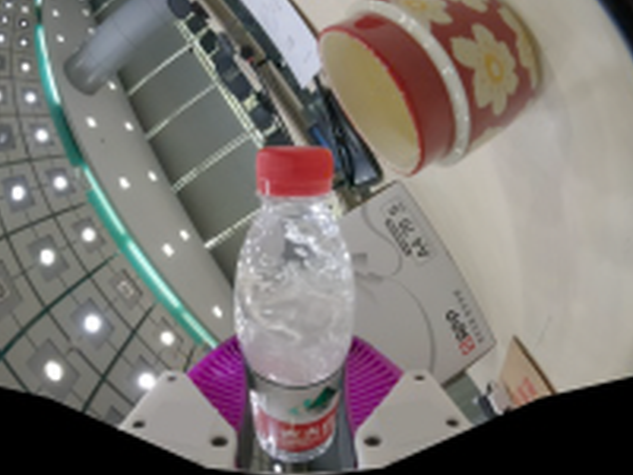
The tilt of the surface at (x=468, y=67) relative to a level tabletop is 89°.
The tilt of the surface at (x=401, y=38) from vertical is 15°.
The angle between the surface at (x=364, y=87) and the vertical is 88°.
